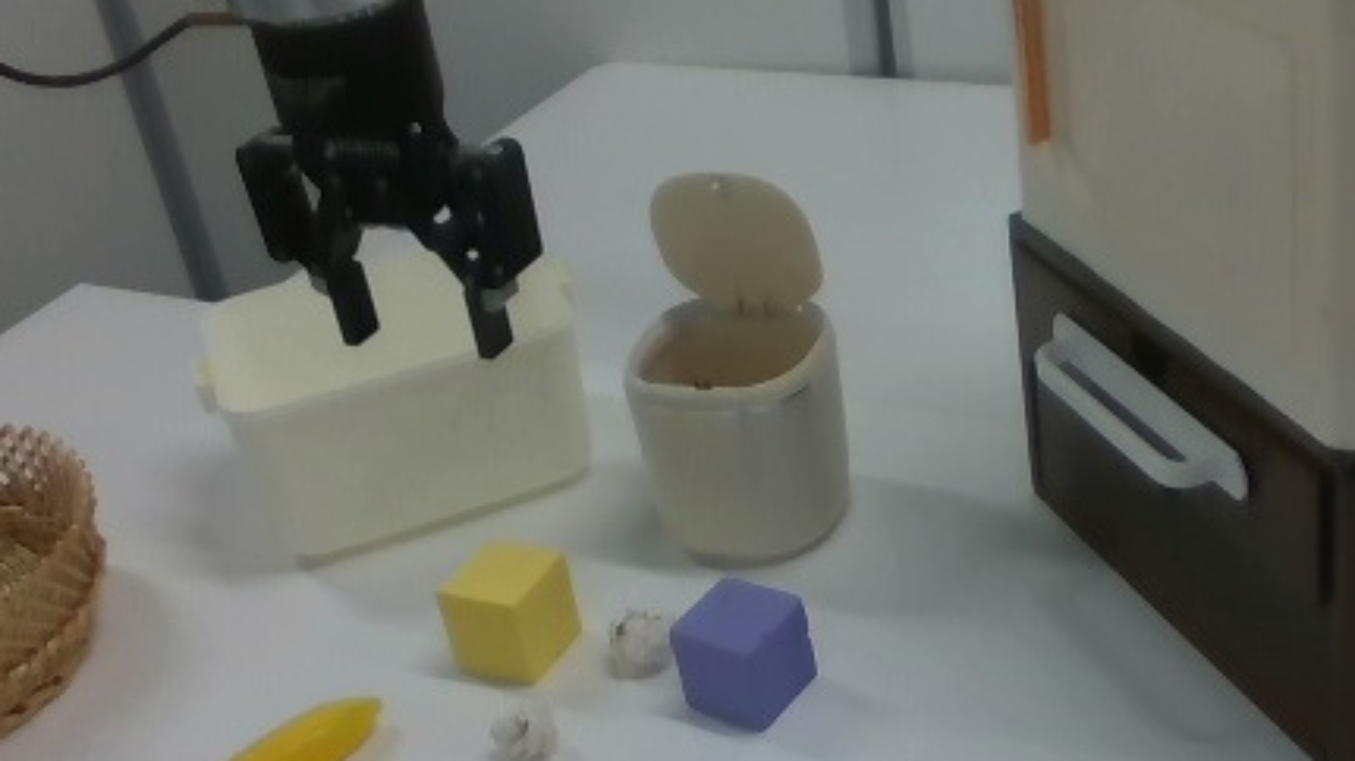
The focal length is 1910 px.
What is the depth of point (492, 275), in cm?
87.4
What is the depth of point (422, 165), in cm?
85.0
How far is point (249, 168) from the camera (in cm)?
89.1
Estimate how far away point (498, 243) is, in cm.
85.6
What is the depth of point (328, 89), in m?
0.817
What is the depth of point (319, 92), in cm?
81.9
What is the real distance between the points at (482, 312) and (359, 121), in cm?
10.7
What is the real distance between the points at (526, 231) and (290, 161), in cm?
11.9
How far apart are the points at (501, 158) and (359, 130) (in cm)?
6.2
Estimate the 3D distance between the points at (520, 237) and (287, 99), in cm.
11.7
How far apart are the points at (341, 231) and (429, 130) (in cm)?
8.1
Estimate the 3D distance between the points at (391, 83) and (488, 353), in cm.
13.6
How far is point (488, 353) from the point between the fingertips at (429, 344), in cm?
4.4
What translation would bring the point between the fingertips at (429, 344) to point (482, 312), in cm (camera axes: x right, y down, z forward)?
3.3, -1.2, -3.7
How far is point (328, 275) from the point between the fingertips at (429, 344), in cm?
5.7
